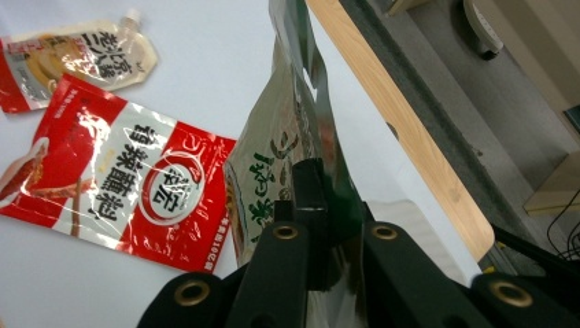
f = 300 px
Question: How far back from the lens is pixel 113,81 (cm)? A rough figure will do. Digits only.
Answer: 34

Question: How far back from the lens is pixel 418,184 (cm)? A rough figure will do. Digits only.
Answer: 45

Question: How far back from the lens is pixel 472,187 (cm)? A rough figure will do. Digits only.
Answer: 131

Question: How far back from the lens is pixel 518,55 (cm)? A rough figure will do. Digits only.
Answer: 114

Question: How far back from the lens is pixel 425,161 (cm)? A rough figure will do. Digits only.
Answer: 49

